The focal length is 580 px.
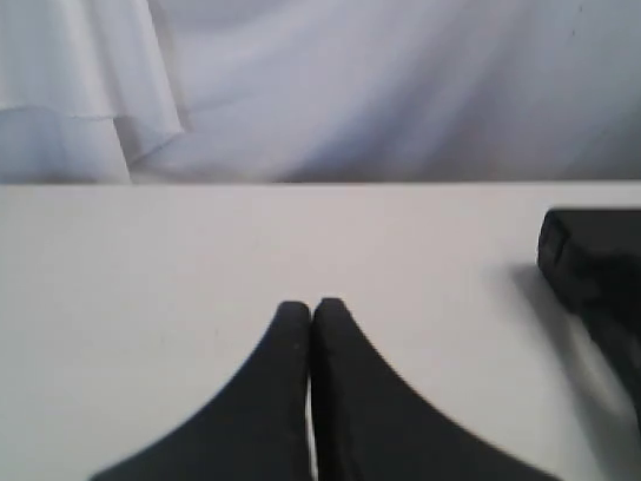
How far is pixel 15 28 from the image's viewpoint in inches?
29.20

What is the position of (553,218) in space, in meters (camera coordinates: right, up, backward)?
(0.198, 0.019, -0.503)

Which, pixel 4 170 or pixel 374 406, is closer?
pixel 374 406

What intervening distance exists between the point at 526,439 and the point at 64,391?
30.8 cm

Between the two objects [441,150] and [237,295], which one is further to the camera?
[441,150]

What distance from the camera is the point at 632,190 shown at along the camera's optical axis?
680 millimetres

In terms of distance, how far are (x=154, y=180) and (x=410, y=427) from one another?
2.860ft

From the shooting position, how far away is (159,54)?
78.4 cm

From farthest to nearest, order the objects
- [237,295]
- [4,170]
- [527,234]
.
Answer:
1. [4,170]
2. [527,234]
3. [237,295]

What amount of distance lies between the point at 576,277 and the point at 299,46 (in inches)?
19.49

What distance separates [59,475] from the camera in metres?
0.35

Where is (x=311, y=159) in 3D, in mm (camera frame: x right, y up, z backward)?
(-13, 120, -856)

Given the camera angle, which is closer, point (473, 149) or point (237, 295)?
point (237, 295)

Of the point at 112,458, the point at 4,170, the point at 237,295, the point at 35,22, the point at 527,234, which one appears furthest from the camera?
the point at 4,170

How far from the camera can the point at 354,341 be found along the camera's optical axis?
0.10 m

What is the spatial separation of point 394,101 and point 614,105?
1.001ft

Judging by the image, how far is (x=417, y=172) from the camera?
2.874 ft

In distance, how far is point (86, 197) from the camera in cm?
70.4

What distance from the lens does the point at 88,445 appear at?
37.0 centimetres

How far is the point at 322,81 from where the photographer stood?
31.60 inches

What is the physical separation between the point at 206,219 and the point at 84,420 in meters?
0.29

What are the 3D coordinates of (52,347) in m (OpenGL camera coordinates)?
(-0.209, -0.083, -0.455)

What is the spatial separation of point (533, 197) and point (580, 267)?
0.770 ft
